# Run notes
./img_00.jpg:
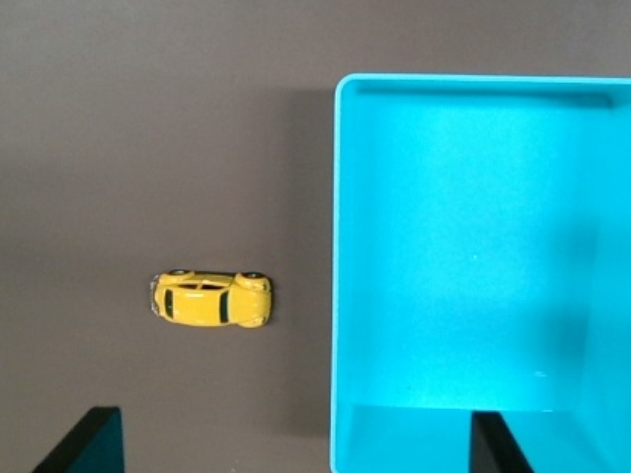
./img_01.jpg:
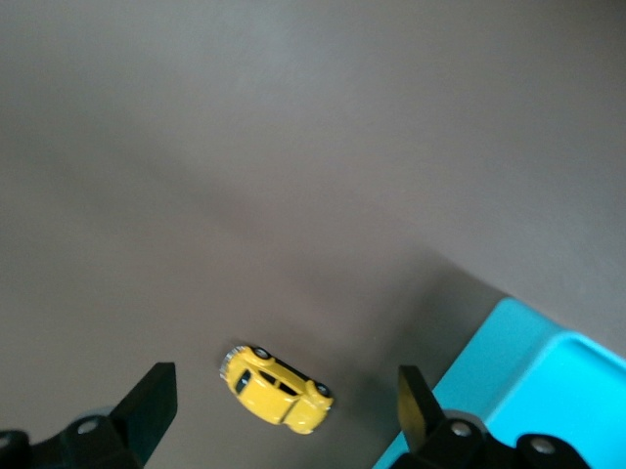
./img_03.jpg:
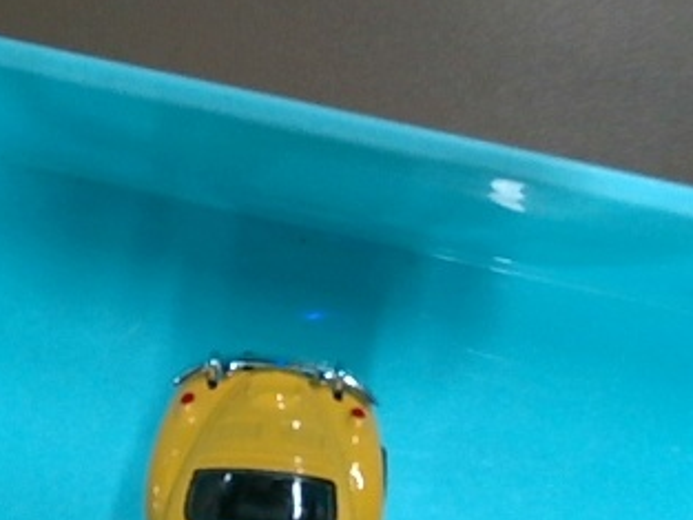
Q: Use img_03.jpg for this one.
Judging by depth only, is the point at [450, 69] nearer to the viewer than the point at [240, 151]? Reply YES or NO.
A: NO
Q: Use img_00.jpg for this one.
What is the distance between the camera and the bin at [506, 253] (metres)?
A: 0.526
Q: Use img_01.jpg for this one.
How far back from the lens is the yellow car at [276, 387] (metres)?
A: 0.339
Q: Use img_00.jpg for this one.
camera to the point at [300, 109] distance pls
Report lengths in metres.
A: 0.512
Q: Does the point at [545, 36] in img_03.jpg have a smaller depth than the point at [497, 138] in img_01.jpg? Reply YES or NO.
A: YES
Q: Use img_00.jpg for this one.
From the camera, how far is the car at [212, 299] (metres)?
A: 0.528
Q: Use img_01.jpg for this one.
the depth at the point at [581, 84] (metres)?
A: 0.300
